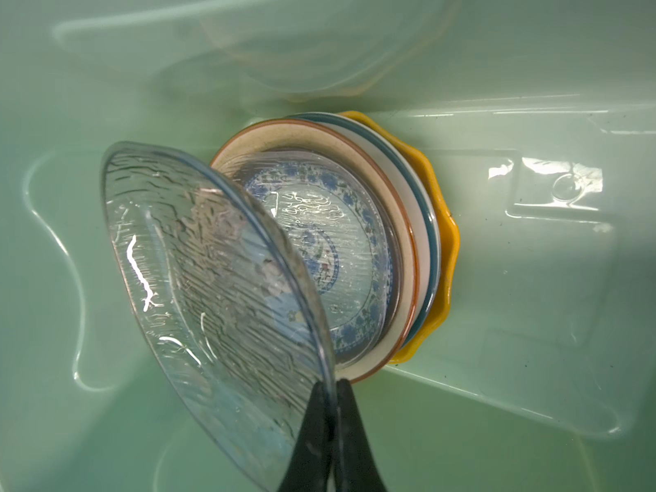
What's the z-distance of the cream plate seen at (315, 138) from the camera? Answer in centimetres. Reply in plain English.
The estimated depth of the cream plate seen at (315, 138) from the camera is 16.3 centimetres.

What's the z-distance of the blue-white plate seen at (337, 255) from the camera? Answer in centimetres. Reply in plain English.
The estimated depth of the blue-white plate seen at (337, 255) from the camera is 19.2 centimetres.

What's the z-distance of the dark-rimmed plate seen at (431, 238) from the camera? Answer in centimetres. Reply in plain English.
The estimated depth of the dark-rimmed plate seen at (431, 238) from the camera is 16.8 centimetres.

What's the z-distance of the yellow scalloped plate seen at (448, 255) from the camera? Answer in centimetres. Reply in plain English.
The estimated depth of the yellow scalloped plate seen at (448, 255) from the camera is 18.1 centimetres.

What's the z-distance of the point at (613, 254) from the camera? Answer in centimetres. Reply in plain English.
The estimated depth of the point at (613, 254) from the camera is 16.9 centimetres.

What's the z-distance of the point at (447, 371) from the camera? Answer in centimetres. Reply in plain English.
The estimated depth of the point at (447, 371) from the camera is 22.7 centimetres.

